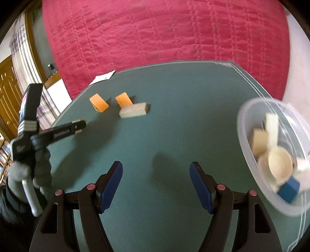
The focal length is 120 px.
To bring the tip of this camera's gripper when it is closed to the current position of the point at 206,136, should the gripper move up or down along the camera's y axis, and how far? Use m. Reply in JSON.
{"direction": "up", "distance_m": 0.029}

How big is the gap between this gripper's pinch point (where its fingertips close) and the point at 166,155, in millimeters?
48

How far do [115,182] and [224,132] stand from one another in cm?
17.9

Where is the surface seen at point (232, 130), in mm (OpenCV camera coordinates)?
(132, -1, 176)

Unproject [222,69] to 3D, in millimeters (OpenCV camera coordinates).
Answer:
(260, -240, 364)

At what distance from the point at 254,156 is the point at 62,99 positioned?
80.76 inches

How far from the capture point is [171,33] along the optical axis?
17.26 inches

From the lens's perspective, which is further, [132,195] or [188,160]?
[188,160]

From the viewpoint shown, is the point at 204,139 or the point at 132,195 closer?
the point at 132,195

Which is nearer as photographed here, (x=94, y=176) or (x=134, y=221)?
(x=134, y=221)

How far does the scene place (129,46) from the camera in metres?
0.518

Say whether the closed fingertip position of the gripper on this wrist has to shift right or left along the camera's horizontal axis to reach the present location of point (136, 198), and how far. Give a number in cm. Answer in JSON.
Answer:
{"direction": "left", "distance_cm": 2.5}

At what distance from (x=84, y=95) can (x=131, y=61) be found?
1.027 ft

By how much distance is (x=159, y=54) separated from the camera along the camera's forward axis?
529 millimetres

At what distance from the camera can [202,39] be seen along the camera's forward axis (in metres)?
0.427

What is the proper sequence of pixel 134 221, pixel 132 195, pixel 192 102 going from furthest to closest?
1. pixel 192 102
2. pixel 132 195
3. pixel 134 221

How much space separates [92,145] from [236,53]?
730mm

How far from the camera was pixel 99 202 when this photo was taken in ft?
0.198

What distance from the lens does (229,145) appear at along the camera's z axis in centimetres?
15.9

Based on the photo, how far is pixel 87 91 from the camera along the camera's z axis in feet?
1.660

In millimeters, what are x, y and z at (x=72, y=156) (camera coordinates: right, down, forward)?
(-181, 55, 213)

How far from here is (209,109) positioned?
0.734 ft

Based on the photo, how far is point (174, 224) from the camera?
10.5 cm

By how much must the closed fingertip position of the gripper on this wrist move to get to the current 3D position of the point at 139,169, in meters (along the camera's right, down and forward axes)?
(-0.023, 0.019, 0.038)

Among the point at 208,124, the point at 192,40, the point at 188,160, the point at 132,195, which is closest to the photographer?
the point at 132,195

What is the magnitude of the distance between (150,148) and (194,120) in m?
0.093

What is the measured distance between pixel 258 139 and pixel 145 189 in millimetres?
178
